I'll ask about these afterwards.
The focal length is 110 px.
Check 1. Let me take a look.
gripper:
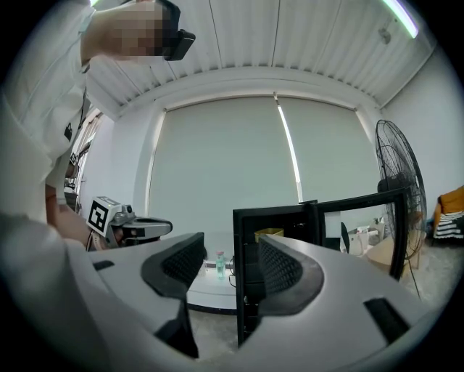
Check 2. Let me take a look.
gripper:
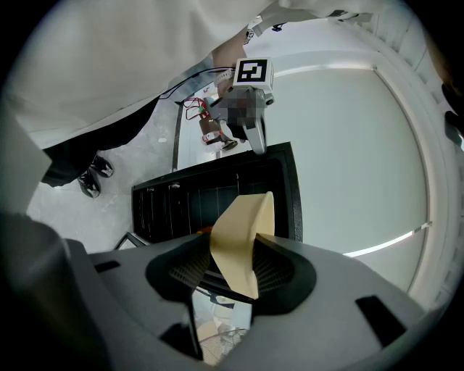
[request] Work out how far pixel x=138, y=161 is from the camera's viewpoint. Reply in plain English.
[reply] Roughly 76.7 centimetres.
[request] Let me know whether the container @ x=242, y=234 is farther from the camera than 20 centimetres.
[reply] no
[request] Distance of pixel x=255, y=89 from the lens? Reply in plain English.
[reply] Somewhere near 17.8 centimetres.
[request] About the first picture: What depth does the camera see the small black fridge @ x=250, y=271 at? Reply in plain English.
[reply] 63.2 centimetres.
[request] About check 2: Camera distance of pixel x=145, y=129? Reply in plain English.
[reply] 83.3 centimetres from the camera.
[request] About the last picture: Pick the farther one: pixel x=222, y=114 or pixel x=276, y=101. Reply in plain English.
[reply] It would be pixel x=276, y=101.
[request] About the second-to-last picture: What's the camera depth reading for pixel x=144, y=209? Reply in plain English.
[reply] 110.1 centimetres, roughly.
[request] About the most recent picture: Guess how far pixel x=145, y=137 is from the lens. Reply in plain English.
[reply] That's 83.4 centimetres.
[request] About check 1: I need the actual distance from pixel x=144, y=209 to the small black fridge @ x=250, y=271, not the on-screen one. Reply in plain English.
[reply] approx 131.8 centimetres
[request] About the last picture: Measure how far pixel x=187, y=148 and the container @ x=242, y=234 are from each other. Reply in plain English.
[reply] Around 110.7 centimetres, point to point.
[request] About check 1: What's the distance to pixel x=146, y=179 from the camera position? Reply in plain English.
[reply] Depth: 116.8 centimetres.
